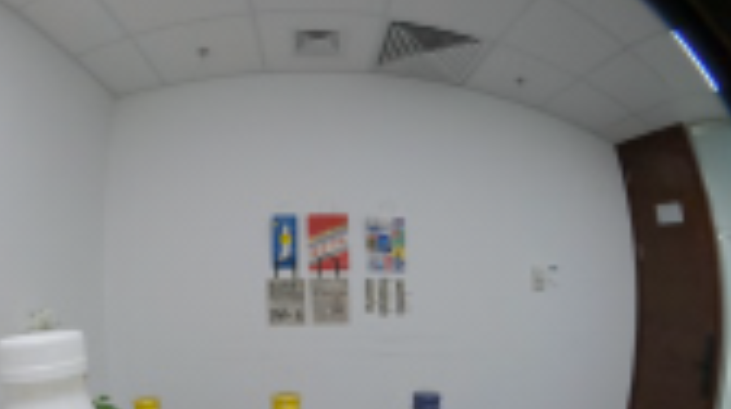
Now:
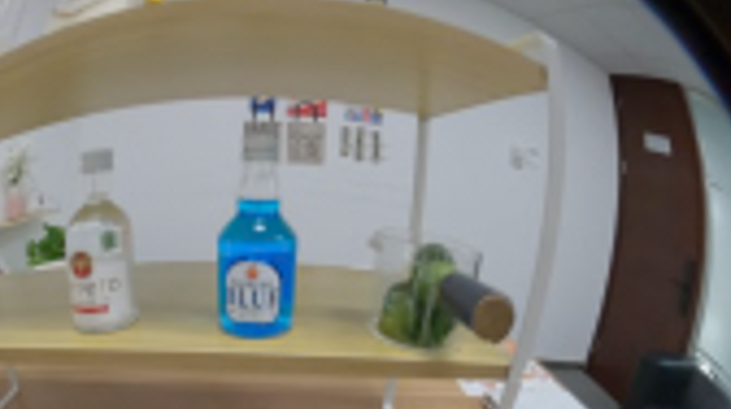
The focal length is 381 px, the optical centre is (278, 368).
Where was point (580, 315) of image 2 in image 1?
out of view
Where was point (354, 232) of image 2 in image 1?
[383, 389]
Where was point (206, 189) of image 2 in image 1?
[234, 353]
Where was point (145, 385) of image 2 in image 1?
out of view
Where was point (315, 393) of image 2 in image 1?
out of view
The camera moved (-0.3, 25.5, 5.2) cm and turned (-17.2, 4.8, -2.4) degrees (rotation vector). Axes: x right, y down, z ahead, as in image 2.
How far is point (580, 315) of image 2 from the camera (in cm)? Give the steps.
Same point in image 1: out of view, so can't triangulate
Estimated depth ≈ 207.4 cm
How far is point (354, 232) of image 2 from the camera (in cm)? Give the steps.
Same point in image 1: (383, 389)
Lens distortion: too large to triangulate
Estimated depth ≈ 188.5 cm
